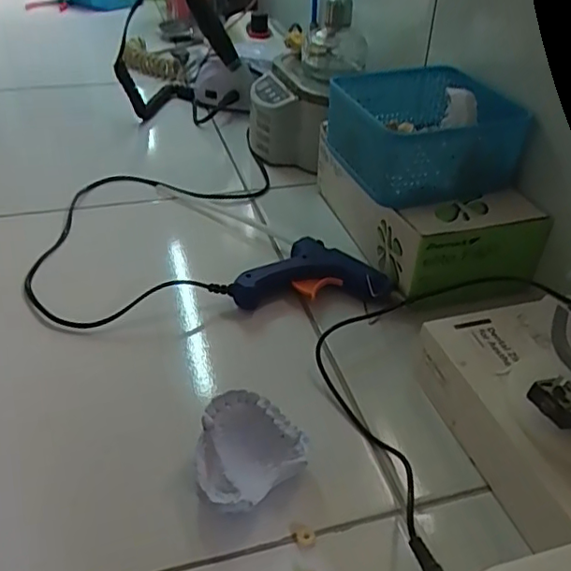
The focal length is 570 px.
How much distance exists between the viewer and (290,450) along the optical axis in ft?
1.082

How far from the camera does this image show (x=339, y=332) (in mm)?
425

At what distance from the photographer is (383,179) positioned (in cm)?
45.1

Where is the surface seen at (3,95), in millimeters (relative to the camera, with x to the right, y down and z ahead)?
(-492, -330, 998)

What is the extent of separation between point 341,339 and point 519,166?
0.211m

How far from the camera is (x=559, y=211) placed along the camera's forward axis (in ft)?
1.473

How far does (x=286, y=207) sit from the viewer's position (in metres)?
0.663

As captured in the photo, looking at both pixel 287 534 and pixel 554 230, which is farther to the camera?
pixel 554 230

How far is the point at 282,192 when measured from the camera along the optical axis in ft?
2.134

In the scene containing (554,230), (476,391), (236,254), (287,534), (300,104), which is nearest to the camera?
(287,534)

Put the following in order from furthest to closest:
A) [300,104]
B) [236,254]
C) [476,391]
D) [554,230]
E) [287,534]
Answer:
[236,254], [300,104], [554,230], [476,391], [287,534]

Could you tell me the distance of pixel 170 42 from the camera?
44.08 inches

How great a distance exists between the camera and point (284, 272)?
0.479m

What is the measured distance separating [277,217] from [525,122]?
30.1 centimetres

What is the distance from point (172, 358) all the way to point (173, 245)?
0.225 meters

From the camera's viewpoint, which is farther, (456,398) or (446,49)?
(446,49)

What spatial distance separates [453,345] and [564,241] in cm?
15.0

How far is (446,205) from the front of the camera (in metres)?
0.461

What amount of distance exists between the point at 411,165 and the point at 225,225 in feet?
0.944

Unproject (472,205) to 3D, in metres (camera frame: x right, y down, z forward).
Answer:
(0.152, -0.065, 0.466)

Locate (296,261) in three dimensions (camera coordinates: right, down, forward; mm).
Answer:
(9, -20, 490)

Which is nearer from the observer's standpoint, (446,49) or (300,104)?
(300,104)

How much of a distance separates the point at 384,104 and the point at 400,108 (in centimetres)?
2.0
